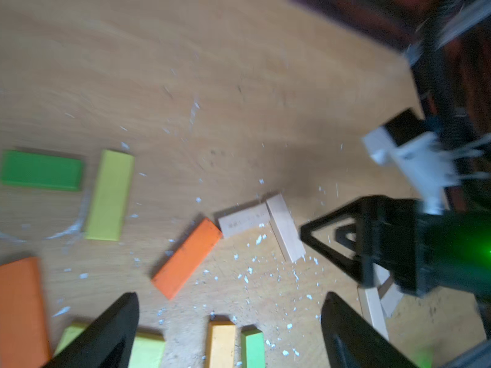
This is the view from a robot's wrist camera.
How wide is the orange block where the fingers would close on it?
around 2.9 centimetres
